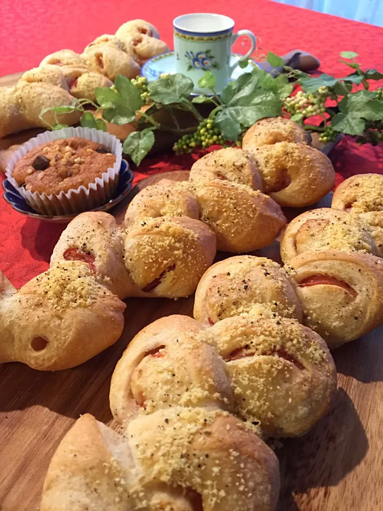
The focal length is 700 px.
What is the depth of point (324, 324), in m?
0.377
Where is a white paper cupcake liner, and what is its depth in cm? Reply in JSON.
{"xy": [72, 195], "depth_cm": 46.0}
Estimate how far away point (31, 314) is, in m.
0.365
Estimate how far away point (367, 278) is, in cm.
37.6
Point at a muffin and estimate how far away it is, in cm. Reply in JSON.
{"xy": [67, 170], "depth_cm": 47.0}
